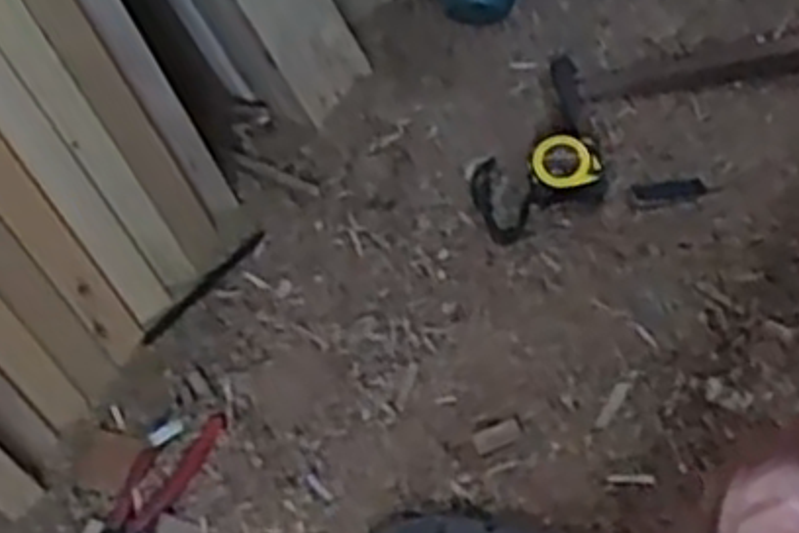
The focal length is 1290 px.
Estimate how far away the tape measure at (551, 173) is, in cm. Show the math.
Edges: (477, 212), (598, 151)
Physical span: about 12.8 cm
Apparent span = sqrt((598 - 477)^2 + (212 - 151)^2) = 136 px
Distance from the camera = focal length * physical span / apparent span = 1290 * 12.8 / 136 = 121.4 cm
